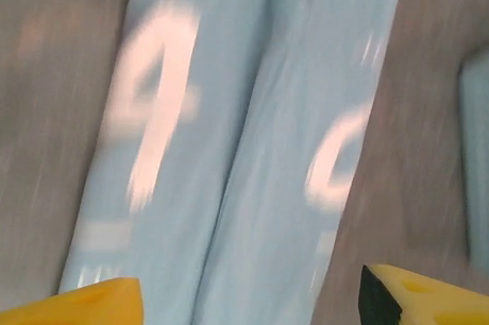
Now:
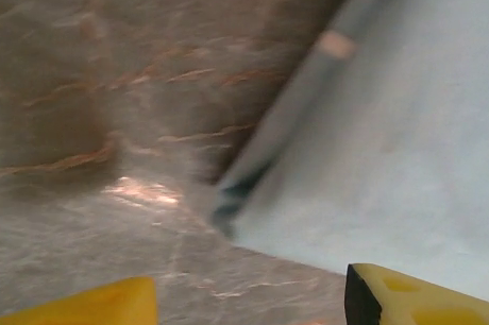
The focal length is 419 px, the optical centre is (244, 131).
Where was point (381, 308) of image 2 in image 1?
on the gripper
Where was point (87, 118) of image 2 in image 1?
out of view
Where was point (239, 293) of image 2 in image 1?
out of view
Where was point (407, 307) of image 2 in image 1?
on the gripper
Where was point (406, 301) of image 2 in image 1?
on the gripper
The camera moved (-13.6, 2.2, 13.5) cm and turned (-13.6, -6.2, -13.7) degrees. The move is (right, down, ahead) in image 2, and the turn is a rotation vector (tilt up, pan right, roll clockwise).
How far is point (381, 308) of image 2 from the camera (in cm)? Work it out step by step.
Match in image 1: it moves with the camera, so can't triangulate
Estimated depth ≈ 7.1 cm
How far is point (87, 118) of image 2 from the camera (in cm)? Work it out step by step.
Match in image 1: out of view, so can't triangulate
Estimated depth ≈ 9.5 cm
